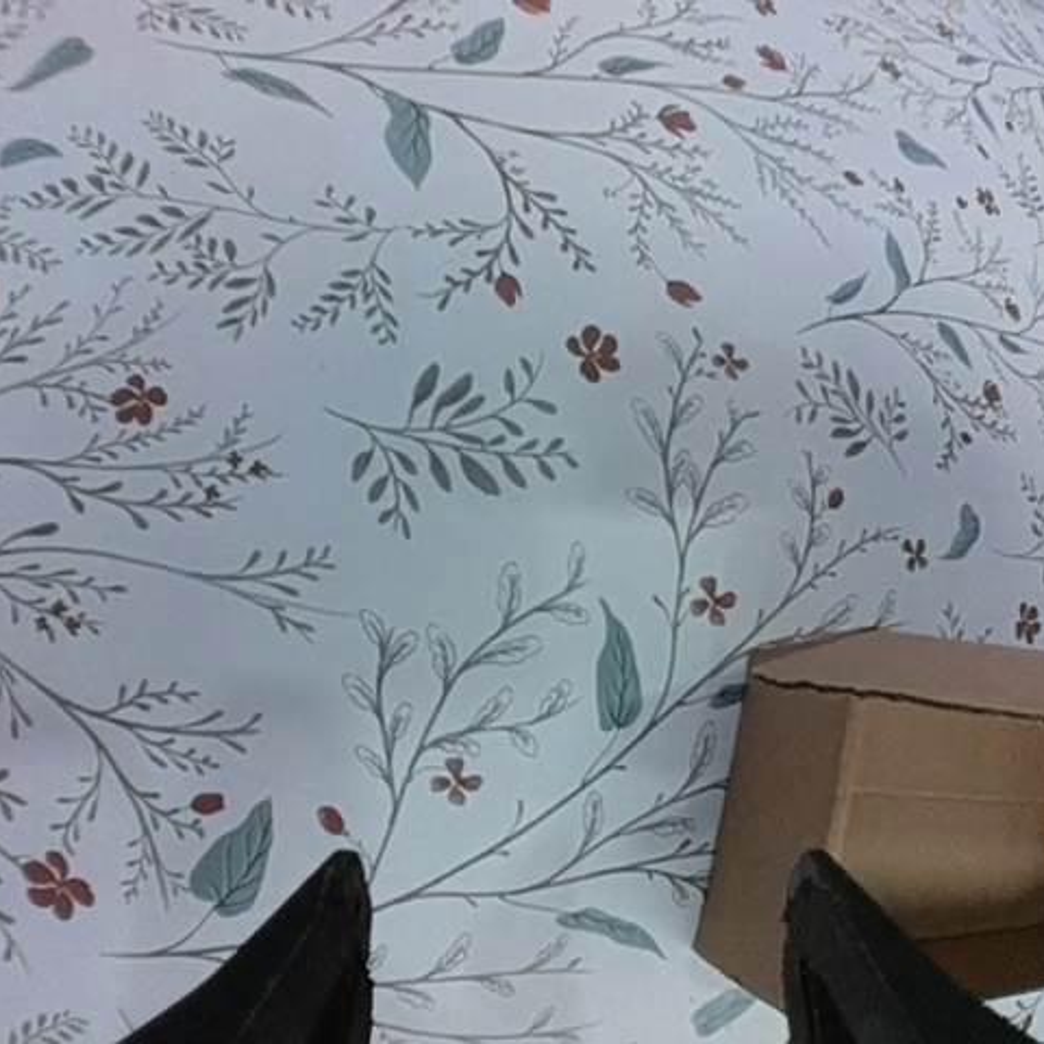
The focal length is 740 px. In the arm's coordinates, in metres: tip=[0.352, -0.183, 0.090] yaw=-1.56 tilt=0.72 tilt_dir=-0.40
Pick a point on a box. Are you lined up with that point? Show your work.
Box: pixel (1012, 794)
Where the gripper would land, going straight down: (461, 792)
Error right in the image ≈ 0.204 m
Error up in the image ≈ -0.022 m
Image right, in the arm's axes = (cos(yaw), sin(yaw)) = (cos(-1.56), sin(-1.56)) = (0.011, -1.000)
Image up, in the arm's axes = (-sin(yaw), cos(yaw)) = (1.000, 0.011)
Move = error right * image right + error up * image up = 0.204 * (0.011, -1.000) + (-0.022) * (1.000, 0.011) = (-0.020, -0.204) m
Goal = tip + move = (0.352, -0.183) + (-0.020, -0.204) = (0.332, -0.387) m
Distance to move = sqrt((-0.020)^2 + (-0.204)^2) = 0.205 m
Lined up (within 0.02 m)? 0.205 >= 0.02, so no
